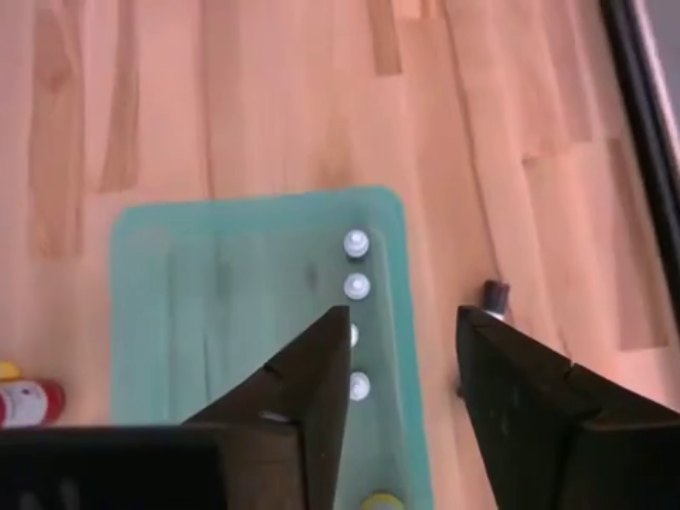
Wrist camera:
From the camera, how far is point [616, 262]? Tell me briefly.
About 351 mm.
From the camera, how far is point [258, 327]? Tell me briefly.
About 350 mm.
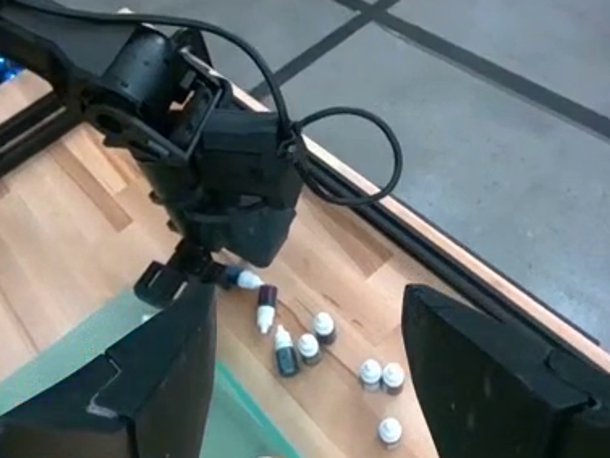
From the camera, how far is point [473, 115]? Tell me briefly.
About 1794 mm.
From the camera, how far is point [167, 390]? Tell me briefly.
About 67 mm.
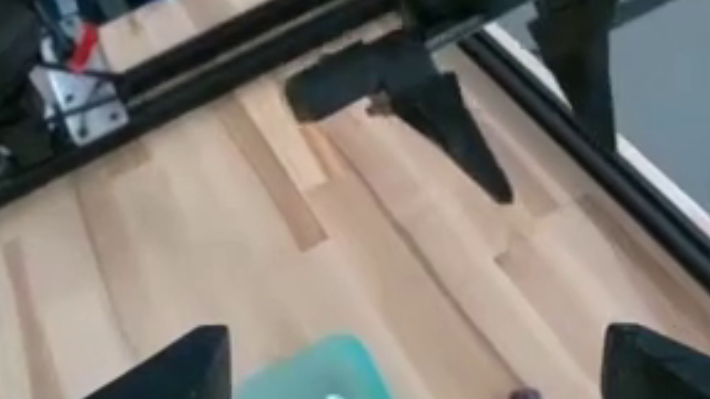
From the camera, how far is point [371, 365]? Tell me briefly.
About 461 mm.
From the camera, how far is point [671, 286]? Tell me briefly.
About 515 mm.
